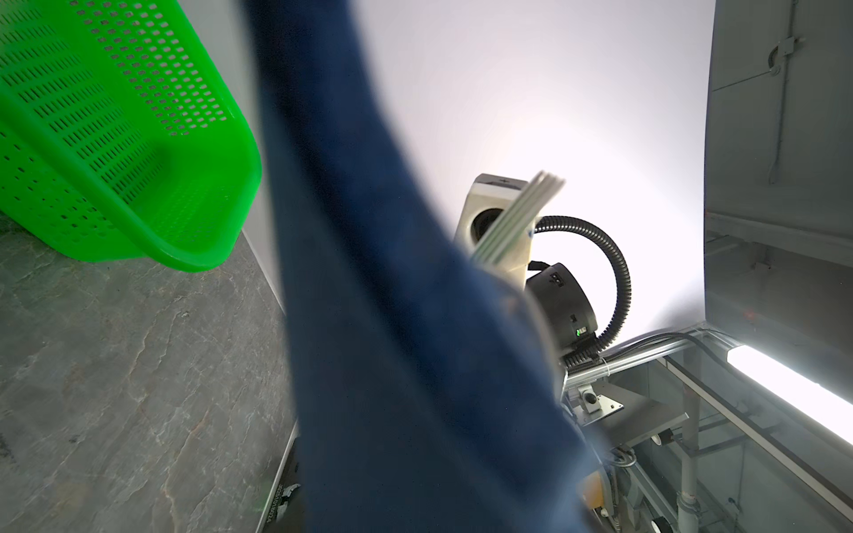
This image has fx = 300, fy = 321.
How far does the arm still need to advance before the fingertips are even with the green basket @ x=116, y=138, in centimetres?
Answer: 27.5
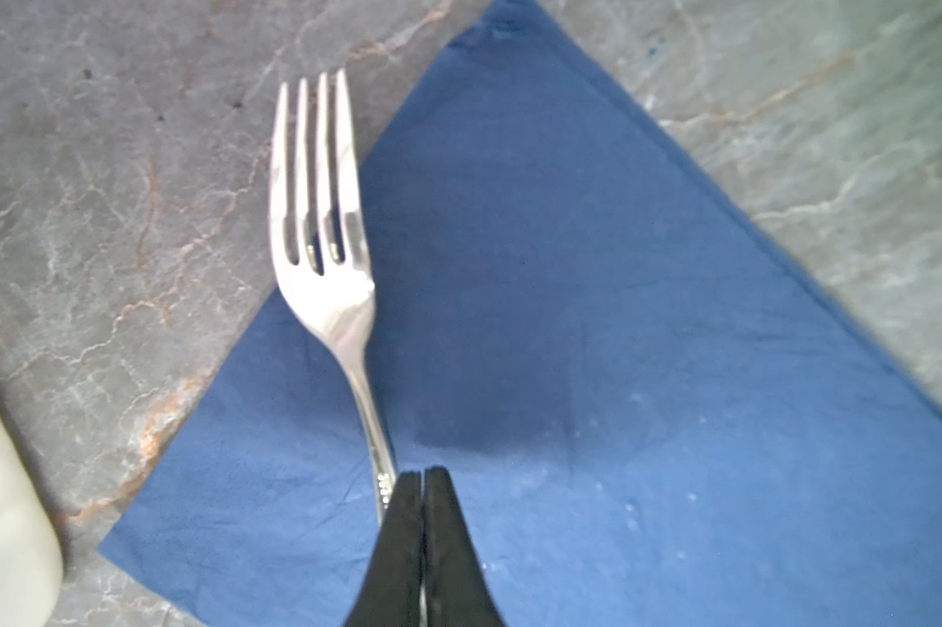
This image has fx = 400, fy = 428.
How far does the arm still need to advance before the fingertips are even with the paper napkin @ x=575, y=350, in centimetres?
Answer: 1.5
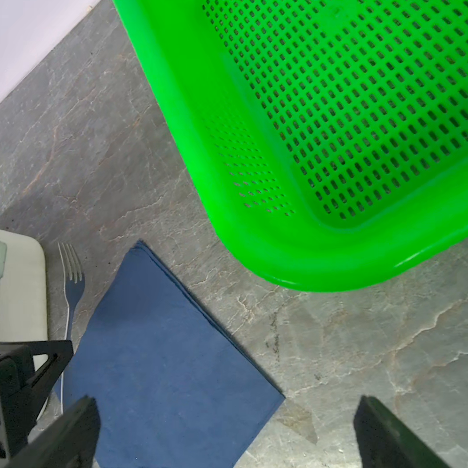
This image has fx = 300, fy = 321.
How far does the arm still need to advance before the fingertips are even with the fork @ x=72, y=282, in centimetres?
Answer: 25.0
